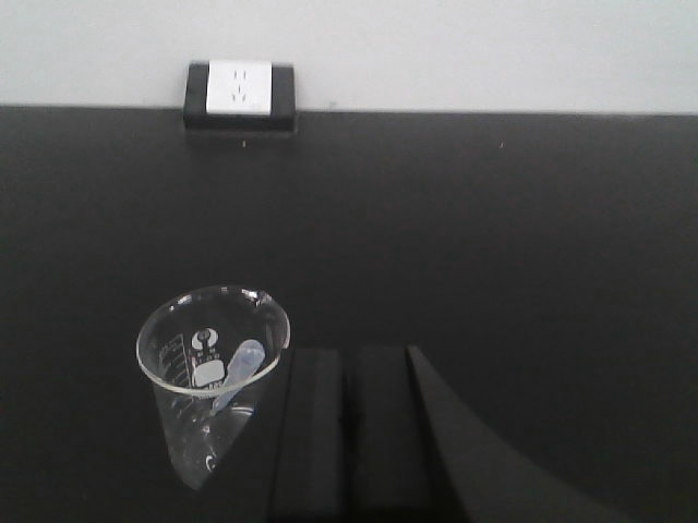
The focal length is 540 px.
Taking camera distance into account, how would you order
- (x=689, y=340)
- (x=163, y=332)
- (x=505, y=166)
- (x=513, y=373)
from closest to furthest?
(x=163, y=332) < (x=513, y=373) < (x=689, y=340) < (x=505, y=166)

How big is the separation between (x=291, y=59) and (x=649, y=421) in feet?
2.037

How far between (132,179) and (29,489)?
37.5 cm

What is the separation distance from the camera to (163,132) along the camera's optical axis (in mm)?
714

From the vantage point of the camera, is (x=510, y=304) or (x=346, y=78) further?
(x=346, y=78)

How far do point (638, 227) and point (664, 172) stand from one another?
0.525 feet

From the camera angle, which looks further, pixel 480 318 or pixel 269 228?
pixel 269 228

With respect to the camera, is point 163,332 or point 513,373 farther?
point 513,373

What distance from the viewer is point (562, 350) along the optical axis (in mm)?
407

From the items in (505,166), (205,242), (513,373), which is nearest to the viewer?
(513,373)

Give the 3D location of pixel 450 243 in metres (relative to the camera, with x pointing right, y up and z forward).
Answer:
(0.100, 0.000, 0.522)

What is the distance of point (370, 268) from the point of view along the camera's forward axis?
48.2 centimetres

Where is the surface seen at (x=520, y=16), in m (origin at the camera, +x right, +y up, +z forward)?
(0.239, 0.315, 0.749)

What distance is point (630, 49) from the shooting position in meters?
0.784

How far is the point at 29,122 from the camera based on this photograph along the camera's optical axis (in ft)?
2.362

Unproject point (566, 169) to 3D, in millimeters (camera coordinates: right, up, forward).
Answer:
(271, 92, 669)

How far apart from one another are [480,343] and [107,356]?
27.2 centimetres

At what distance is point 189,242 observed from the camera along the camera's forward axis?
19.97 inches

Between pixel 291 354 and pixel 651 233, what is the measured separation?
549 millimetres

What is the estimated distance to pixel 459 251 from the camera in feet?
1.680

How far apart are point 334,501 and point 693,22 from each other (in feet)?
3.012

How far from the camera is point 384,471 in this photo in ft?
0.270

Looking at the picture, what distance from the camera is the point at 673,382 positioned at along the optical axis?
0.385 meters
